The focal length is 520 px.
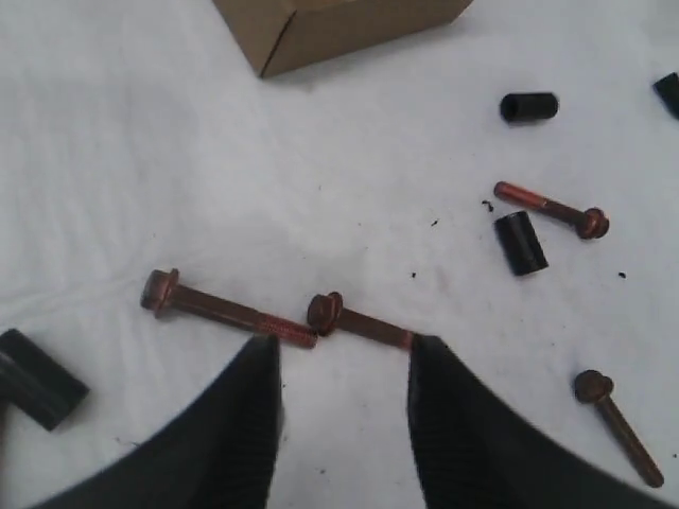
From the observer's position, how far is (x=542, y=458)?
0.070 meters

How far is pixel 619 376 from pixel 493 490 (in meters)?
0.283

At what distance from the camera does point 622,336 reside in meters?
0.314

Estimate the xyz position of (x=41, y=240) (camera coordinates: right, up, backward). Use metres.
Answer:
(-0.111, -0.003, -0.197)

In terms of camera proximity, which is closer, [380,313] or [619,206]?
[380,313]

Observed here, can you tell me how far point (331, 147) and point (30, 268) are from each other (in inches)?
5.57

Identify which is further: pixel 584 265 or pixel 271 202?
pixel 584 265

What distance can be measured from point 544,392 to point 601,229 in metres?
0.104

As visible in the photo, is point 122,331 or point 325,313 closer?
point 122,331

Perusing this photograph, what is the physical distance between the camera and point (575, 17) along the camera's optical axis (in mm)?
389

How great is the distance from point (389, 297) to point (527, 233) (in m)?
0.088

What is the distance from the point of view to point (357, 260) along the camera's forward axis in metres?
0.252

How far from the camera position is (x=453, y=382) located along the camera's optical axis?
9.3 cm

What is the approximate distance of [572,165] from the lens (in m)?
0.339

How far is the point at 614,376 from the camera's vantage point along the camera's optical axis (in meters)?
0.302

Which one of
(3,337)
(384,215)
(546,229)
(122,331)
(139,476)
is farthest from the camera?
(546,229)

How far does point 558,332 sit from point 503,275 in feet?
0.150

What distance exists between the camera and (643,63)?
410mm

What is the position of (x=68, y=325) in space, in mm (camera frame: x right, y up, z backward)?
(-99, -34, -193)

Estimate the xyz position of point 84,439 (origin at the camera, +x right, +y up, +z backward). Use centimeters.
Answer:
(-9.0, -7.3, -18.6)

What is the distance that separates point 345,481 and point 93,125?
18.1 centimetres

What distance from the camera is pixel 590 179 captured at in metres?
0.342

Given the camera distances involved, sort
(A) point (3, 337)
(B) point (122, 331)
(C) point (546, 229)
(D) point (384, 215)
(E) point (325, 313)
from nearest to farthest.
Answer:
(A) point (3, 337) < (B) point (122, 331) < (E) point (325, 313) < (D) point (384, 215) < (C) point (546, 229)
